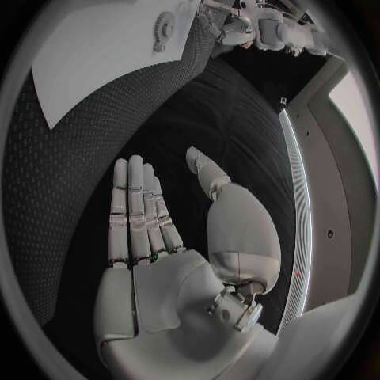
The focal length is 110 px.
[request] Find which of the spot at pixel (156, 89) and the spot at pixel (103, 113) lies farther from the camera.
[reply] the spot at pixel (156, 89)
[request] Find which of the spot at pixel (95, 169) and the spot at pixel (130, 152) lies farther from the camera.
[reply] the spot at pixel (130, 152)
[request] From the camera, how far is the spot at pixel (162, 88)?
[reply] 0.280m
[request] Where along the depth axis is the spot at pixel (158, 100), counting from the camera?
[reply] 0.300m
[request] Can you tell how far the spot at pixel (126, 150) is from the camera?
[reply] 0.265m
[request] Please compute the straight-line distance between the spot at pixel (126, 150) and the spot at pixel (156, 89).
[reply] 0.167m
